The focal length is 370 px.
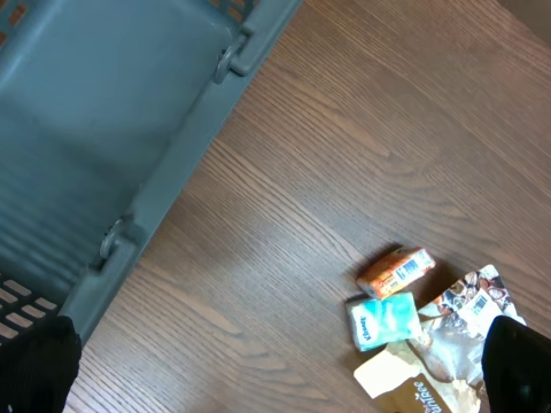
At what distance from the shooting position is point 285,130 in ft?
1.493

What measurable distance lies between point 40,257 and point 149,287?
119 mm

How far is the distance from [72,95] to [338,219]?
0.334 meters

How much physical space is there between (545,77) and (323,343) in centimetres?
45.5

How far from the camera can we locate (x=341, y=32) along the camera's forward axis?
470mm

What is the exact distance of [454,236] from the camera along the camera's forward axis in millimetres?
476

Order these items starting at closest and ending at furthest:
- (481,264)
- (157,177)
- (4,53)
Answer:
(157,177)
(4,53)
(481,264)

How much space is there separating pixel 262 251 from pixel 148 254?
0.133 metres

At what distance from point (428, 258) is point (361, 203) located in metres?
0.100

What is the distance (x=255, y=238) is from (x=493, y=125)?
34.0 centimetres

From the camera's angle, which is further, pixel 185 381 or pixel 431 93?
pixel 431 93

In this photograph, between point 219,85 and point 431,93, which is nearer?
point 219,85

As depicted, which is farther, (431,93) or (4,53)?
(431,93)

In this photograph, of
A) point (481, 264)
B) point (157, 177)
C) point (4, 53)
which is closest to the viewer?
point (157, 177)

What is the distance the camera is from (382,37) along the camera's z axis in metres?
0.477

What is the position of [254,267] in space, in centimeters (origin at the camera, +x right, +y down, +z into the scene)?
(-2.6, 7.3, 44.3)

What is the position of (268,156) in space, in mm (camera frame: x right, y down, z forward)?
(-9, -60, 451)

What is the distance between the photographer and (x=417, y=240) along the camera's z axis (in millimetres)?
469

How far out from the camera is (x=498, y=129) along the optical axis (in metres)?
0.491

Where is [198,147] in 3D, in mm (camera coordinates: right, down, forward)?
(-36, -27, 172)

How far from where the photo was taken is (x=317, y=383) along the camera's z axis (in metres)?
0.446

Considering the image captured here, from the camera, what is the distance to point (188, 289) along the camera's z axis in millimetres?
432

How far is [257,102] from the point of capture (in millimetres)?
452
